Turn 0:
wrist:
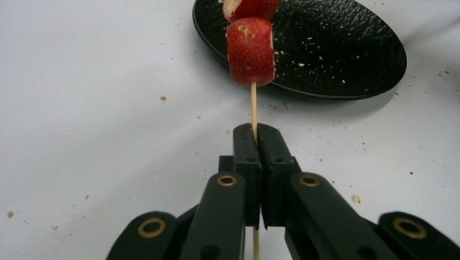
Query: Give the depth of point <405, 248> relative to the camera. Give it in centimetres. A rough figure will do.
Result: about 5 centimeters
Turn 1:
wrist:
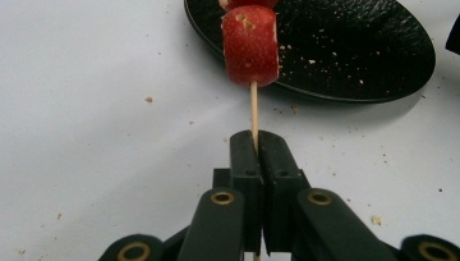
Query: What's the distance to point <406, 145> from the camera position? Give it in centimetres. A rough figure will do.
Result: about 19 centimeters
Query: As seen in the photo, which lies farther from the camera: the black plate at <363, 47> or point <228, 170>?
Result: the black plate at <363, 47>
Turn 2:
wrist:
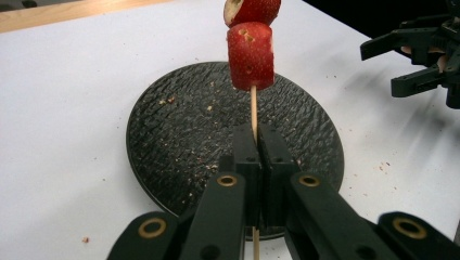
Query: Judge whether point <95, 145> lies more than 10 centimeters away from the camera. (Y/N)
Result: Y
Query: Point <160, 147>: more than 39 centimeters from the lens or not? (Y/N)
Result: N
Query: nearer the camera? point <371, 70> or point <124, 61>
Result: point <124, 61>
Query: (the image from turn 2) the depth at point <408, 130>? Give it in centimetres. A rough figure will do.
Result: about 31 centimeters
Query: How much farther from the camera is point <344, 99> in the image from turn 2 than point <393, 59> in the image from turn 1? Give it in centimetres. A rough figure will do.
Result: 10 centimeters
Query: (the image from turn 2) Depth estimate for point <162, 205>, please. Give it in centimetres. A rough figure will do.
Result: about 17 centimeters
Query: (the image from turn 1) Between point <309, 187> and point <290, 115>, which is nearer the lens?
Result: point <309, 187>
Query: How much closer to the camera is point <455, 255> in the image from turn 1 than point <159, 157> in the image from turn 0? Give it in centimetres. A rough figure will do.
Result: 9 centimeters
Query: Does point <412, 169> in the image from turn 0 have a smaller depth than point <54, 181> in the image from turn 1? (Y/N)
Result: N
